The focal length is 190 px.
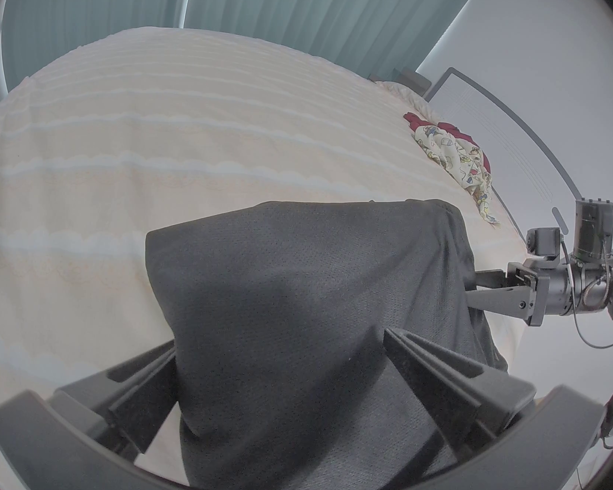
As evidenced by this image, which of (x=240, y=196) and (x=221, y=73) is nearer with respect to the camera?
(x=240, y=196)

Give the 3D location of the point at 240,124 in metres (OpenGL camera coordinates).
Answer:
(-0.072, 0.135, -0.185)

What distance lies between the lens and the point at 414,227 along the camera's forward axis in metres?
0.183

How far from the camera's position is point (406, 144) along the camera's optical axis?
41.0 cm

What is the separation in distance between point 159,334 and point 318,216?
11.7cm

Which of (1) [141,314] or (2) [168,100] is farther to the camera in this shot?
(2) [168,100]

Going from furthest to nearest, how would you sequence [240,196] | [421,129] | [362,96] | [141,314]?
[362,96]
[421,129]
[240,196]
[141,314]

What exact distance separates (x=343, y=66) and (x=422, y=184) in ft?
4.829

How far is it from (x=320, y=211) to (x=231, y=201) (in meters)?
0.065

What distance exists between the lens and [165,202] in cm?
10.9

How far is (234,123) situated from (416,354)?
0.247 meters

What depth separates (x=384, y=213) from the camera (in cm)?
16.6

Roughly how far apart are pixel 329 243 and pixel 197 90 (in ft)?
0.900

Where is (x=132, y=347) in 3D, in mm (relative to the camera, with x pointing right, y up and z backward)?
(-84, -52, -66)

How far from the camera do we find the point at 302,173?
0.181m

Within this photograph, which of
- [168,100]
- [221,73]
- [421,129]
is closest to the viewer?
[168,100]

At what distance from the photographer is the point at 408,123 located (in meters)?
0.610

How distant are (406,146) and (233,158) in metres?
0.421

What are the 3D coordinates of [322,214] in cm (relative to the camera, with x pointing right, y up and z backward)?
(1.1, 2.1, -13.2)

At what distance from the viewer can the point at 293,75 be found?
0.378m

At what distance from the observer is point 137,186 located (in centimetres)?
10.4

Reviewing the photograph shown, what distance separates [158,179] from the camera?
114 mm
